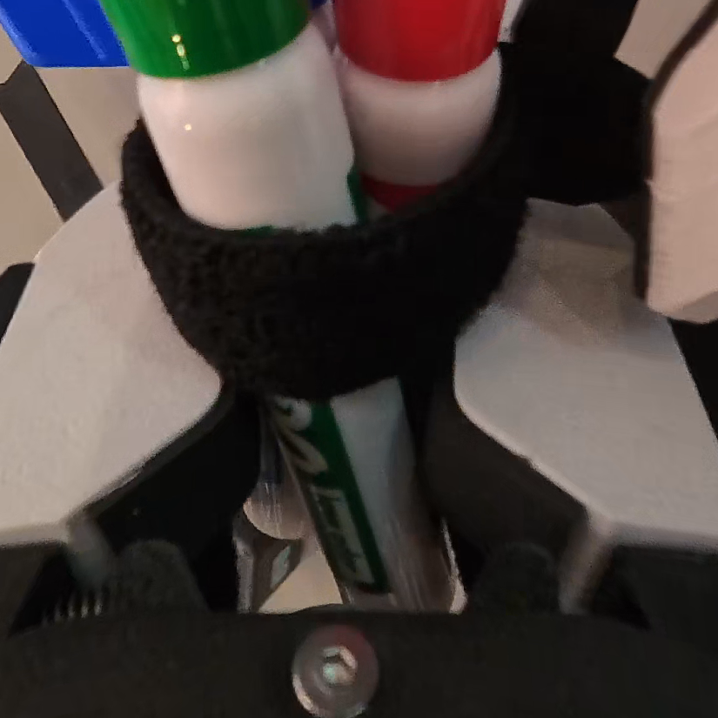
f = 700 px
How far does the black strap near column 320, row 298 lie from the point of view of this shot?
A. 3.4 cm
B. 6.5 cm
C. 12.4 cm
B
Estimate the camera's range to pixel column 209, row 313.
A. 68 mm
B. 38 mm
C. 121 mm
A
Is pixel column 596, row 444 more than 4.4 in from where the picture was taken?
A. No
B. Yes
A
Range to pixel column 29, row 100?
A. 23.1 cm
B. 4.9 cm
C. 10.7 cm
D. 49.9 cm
D
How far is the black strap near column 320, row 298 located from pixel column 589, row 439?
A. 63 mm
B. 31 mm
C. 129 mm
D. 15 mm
B
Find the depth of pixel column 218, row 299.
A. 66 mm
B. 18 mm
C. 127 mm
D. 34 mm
A
